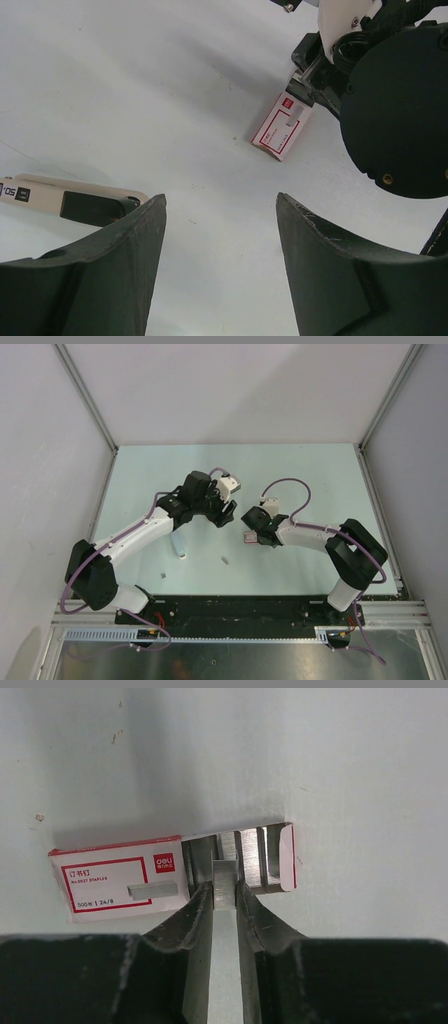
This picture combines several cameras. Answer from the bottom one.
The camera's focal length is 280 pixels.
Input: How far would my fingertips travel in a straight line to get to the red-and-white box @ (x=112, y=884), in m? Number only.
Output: 0.059
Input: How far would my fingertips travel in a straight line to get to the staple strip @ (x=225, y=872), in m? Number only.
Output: 0.012
